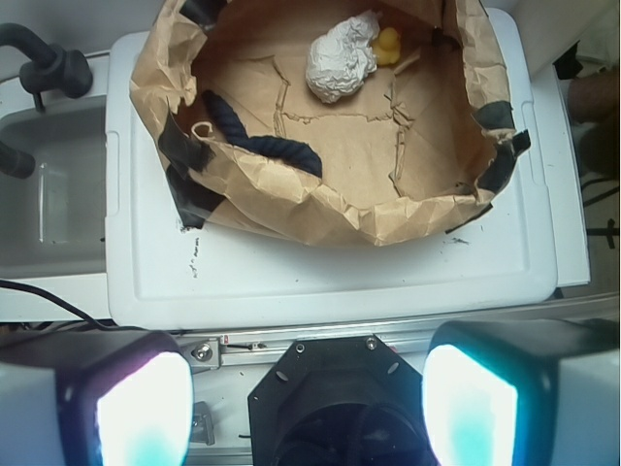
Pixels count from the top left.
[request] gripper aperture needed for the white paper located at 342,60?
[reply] Approx. 50 millimeters.
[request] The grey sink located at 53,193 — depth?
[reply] Approx. 328 millimeters.
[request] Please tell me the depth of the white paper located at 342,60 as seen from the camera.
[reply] Approx. 264 millimeters.
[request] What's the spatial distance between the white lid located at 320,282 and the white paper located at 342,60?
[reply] Approx. 189 millimeters.
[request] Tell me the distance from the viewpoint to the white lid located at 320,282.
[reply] Approx. 281 millimeters.
